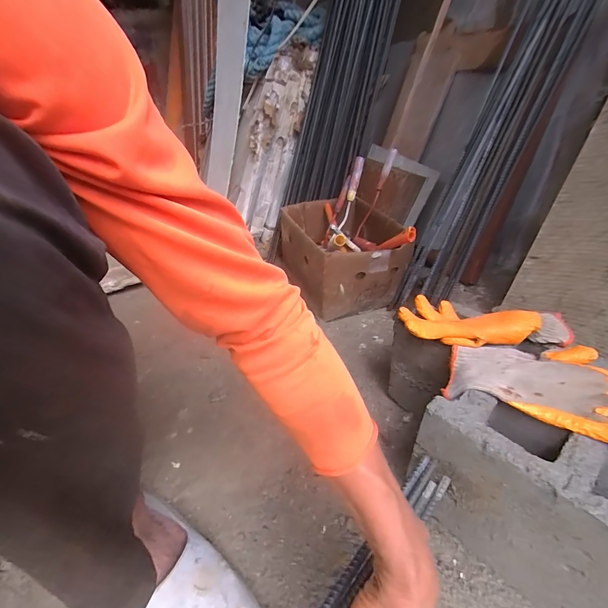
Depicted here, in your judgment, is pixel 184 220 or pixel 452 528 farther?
pixel 452 528

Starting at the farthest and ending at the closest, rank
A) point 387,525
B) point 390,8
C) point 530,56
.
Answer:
point 390,8 → point 530,56 → point 387,525

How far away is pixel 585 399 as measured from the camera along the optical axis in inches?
14.84

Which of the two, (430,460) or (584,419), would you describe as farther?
(430,460)

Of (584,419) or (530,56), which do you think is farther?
(530,56)

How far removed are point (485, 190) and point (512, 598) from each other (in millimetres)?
671

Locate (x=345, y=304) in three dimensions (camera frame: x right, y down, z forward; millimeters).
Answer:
(101, 1, 788)

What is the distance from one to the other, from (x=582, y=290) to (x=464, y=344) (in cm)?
33.7

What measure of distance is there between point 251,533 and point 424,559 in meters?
0.300

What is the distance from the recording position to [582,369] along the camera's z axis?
405mm

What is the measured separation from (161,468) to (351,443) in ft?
1.295

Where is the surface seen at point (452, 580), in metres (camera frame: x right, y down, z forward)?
(0.185, 0.345, 0.405)

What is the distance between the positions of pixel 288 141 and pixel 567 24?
0.669 metres

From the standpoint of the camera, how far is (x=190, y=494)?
1.608ft

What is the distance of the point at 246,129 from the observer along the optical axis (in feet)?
3.251

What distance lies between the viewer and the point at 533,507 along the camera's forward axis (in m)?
0.337

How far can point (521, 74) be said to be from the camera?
60.8cm

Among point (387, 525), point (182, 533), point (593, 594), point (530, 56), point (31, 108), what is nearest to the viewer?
point (31, 108)

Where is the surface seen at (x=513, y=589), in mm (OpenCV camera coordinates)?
(255, 347, 396)

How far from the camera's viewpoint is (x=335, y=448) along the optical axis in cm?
26.1

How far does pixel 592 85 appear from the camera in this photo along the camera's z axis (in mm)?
642

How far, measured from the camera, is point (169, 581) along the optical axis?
345 millimetres

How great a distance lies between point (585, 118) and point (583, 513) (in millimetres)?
762
